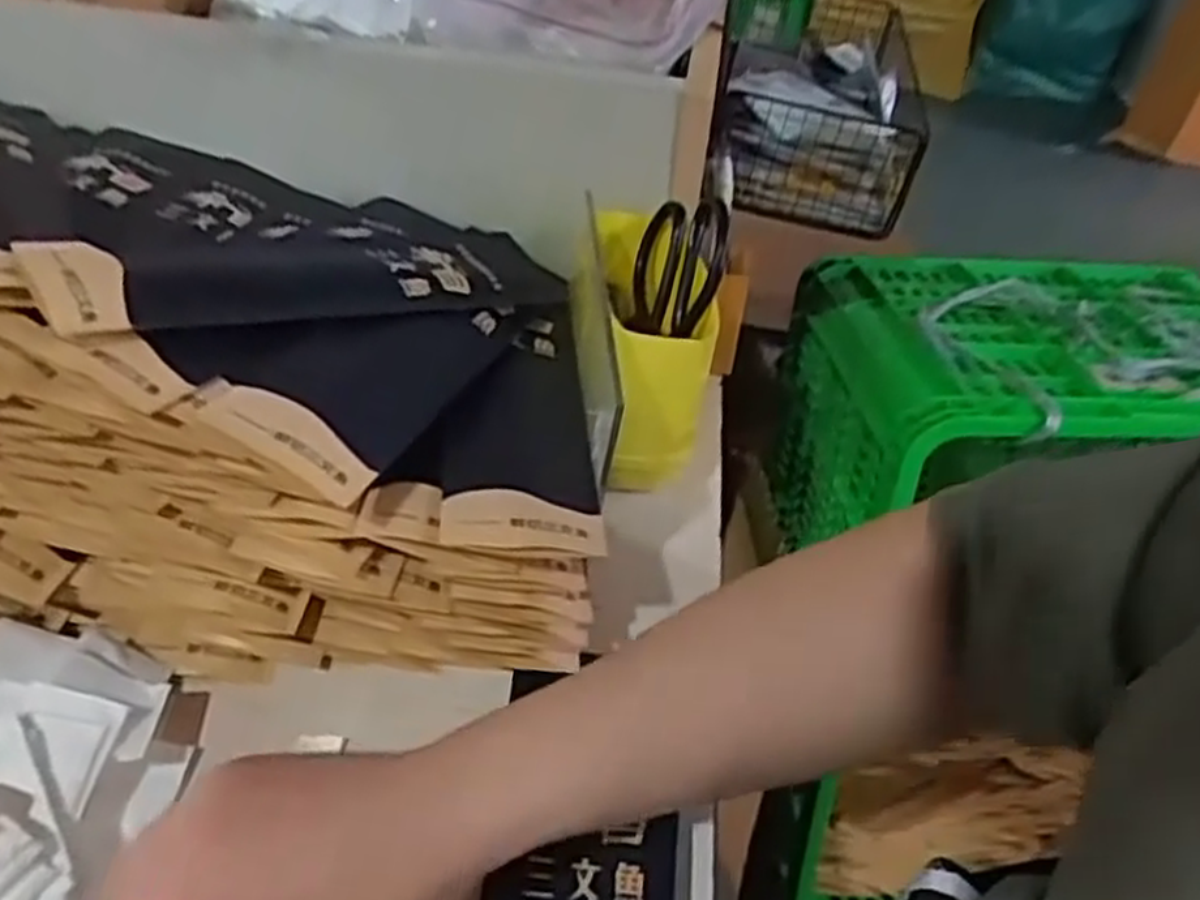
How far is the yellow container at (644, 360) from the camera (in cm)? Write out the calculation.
Endpoints: (637, 212), (652, 490)
True size ≈ 16.9 cm
Size in pixels = √((652 − 637)² + (490 − 212)²) = 278 px
Focal length ≈ 1010 px
Depth = focal length × true size ÷ size in pixels = 1010 × 16.9 ÷ 278 = 61.4 cm
